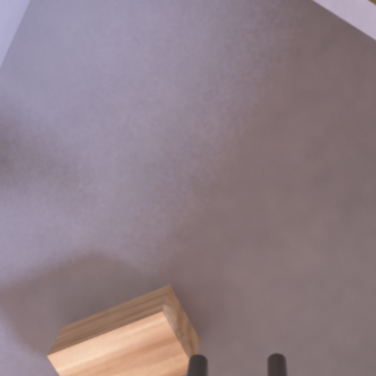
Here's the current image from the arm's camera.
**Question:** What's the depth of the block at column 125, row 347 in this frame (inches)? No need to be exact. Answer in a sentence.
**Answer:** In camera coordinates, the block at column 125, row 347 has a depth of 8 in.

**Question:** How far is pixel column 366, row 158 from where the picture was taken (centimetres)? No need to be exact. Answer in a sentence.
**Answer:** Seen from the camera, pixel column 366, row 158 lies at a depth of 20 cm.

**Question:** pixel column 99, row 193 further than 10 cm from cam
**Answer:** Yes.

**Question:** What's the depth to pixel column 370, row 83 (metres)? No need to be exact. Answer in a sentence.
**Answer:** The range from the camera to pixel column 370, row 83 is 0.19 m.

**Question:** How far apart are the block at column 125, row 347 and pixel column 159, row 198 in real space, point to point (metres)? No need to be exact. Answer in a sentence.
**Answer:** The block at column 125, row 347 and pixel column 159, row 198 sit about 0.05 m from each other.

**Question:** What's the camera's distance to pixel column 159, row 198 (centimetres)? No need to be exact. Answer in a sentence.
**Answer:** Pixel column 159, row 198 has a depth from the camera of 21 cm.

